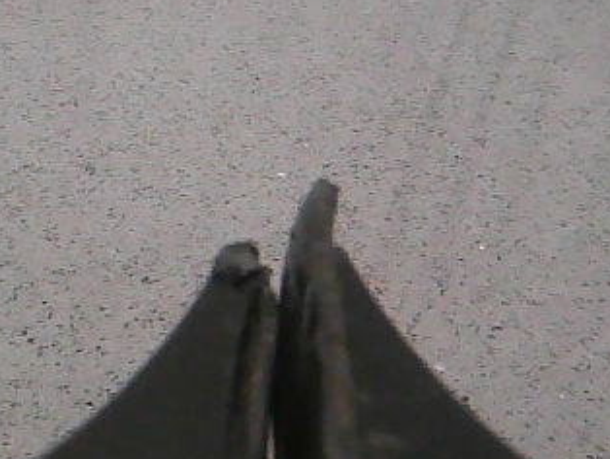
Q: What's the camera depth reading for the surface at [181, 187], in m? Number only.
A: 0.434
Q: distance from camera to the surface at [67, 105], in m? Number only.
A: 0.483
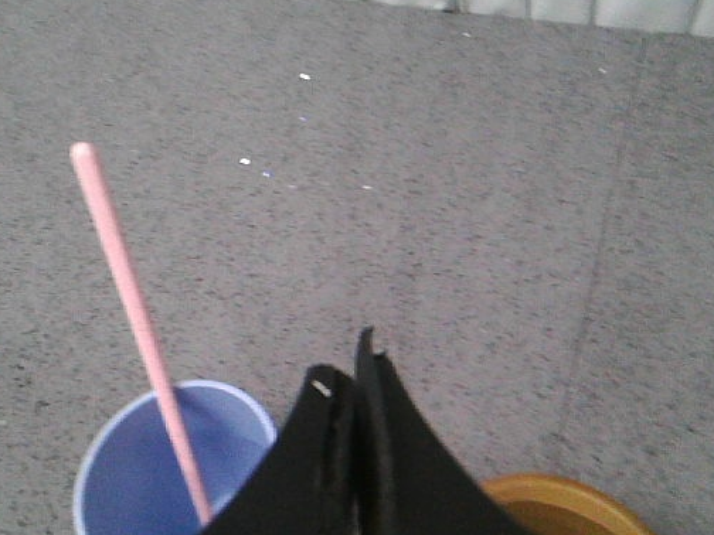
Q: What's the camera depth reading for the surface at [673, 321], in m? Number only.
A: 0.397
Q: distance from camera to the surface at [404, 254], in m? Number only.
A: 0.442
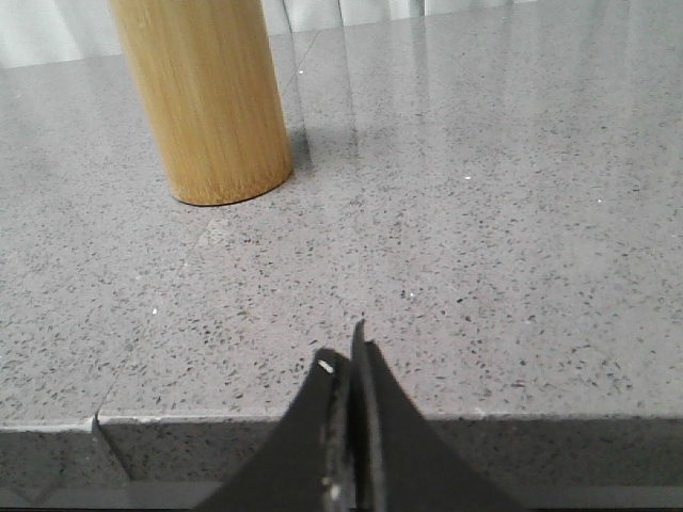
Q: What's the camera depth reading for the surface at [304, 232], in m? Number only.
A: 0.279
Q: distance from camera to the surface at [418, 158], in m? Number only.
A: 0.336
